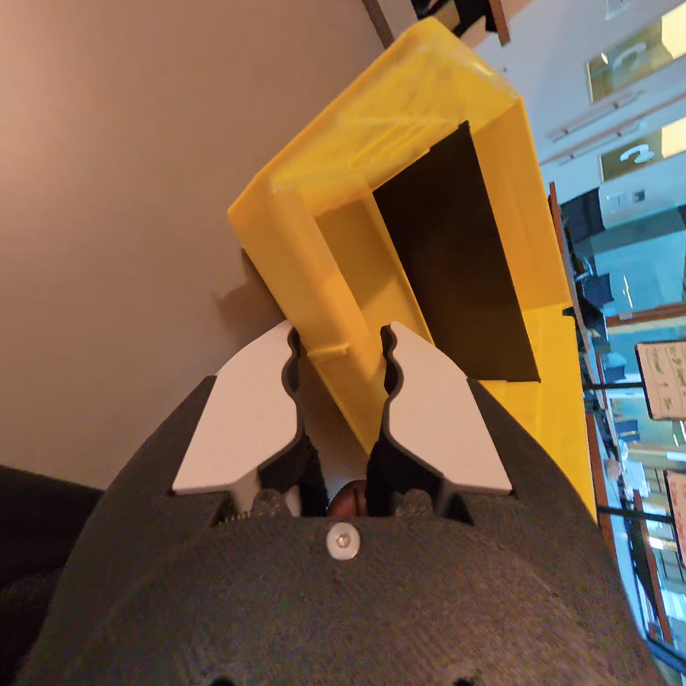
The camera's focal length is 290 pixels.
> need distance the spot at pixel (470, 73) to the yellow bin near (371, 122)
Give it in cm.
Around 5.2 centimeters.
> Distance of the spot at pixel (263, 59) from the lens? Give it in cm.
Around 16.7 centimeters.
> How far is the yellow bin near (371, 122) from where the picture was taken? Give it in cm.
Around 9.9 centimeters.
